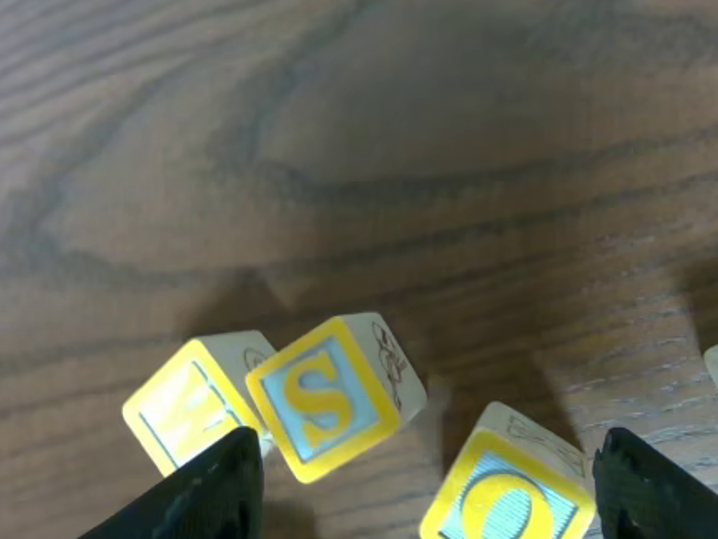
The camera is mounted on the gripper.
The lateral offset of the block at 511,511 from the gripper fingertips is 1.9 centimetres to the right.
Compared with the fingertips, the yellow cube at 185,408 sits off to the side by 5.9 centimetres to the left.
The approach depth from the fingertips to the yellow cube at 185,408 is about 3.4 centimetres.
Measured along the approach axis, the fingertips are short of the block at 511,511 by 1.0 centimetres.
